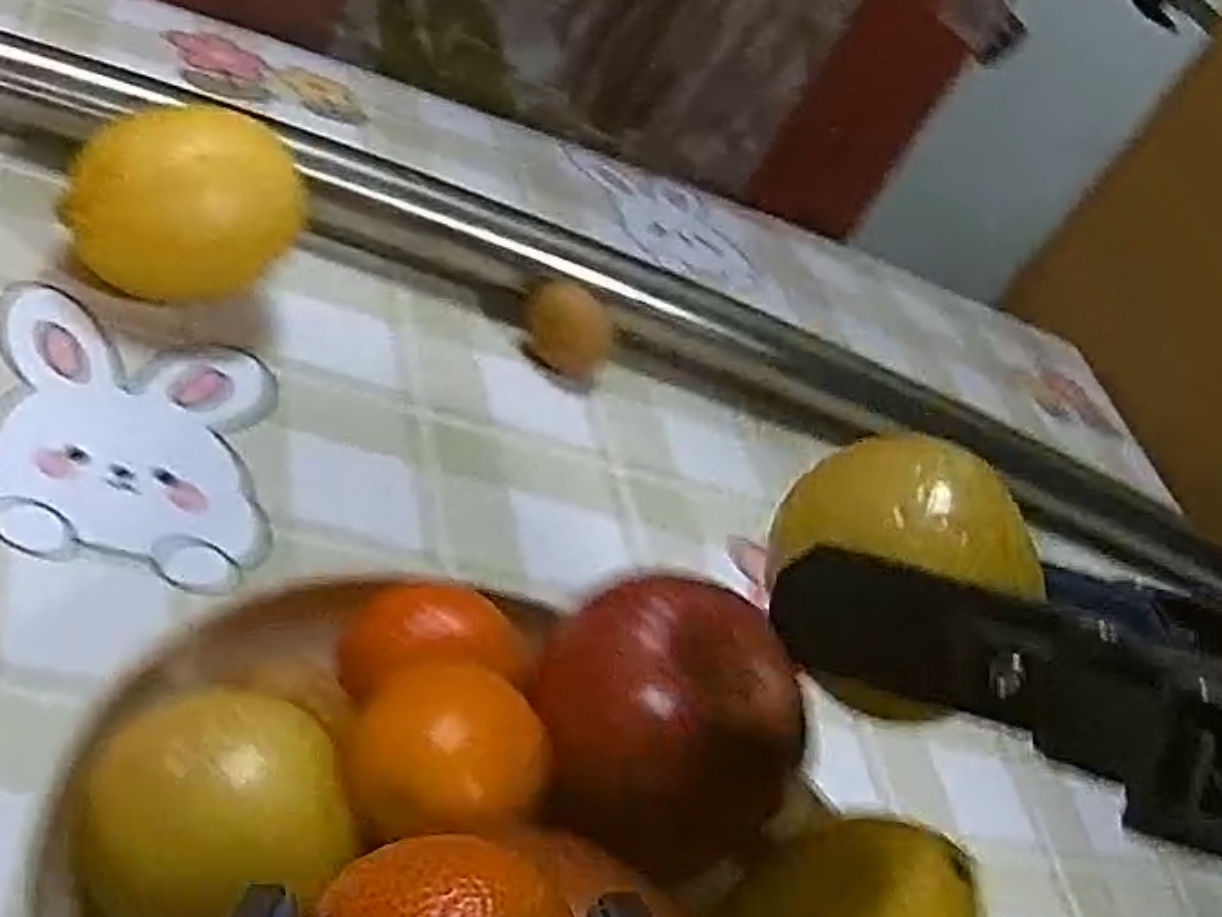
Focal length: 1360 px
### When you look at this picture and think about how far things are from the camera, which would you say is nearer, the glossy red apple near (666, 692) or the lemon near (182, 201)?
glossy red apple

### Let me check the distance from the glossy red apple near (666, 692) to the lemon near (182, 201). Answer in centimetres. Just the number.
17.2

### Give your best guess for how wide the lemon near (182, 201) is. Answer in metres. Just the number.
0.062

